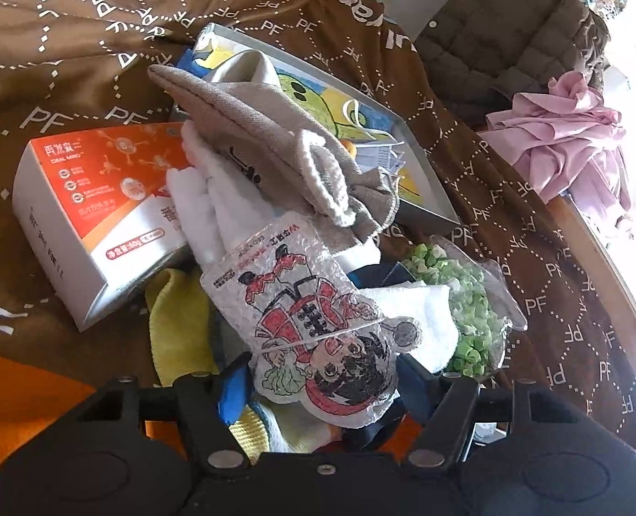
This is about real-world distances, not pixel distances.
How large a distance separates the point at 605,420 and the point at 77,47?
69.3cm

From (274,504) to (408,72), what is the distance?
0.699 meters

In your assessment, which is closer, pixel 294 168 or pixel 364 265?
pixel 294 168

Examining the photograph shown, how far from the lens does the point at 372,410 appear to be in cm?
12.6

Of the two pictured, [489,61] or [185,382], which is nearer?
[185,382]

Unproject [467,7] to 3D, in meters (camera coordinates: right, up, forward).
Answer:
(0.392, 0.684, 0.672)

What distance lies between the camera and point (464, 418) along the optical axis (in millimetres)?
71

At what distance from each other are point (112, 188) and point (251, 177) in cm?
6.5

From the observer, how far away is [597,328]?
0.371 m

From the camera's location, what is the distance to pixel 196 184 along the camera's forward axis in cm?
14.9

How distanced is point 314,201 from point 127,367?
10.7cm

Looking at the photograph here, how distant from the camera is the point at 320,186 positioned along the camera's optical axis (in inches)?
5.18

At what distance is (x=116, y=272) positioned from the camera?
0.108 metres

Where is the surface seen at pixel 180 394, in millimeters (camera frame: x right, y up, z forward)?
(-39, -38, 85)

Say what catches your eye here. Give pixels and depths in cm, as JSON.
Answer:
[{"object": "pink garment", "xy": [565, 141], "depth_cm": 51.9}, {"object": "yellow cloth", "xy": [171, 329], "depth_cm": 14.1}, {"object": "orange-and-white carton", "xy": [94, 219], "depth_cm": 11.0}, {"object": "grey knit drawstring pouch", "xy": [277, 146], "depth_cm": 14.0}]

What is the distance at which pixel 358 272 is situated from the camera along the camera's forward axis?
0.608 ft

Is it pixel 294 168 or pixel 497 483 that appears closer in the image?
pixel 497 483

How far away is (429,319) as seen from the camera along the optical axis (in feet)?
0.617
